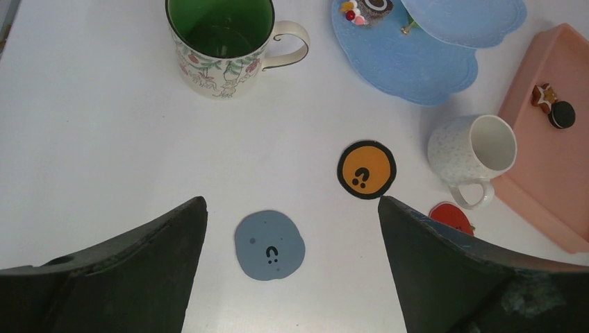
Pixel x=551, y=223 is 29 mm above the work surface.
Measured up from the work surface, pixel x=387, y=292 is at 0 mm.
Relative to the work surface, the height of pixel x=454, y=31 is 104 mm.
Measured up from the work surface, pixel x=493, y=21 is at 107 mm.
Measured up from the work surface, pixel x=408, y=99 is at 15 mm.
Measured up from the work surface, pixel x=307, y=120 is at 0 mm.
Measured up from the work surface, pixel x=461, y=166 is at 62 mm.
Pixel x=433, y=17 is 105 mm above the work surface.
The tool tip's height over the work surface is 228 mm.
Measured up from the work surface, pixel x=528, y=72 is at 18 mm.
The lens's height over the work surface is 373 mm.
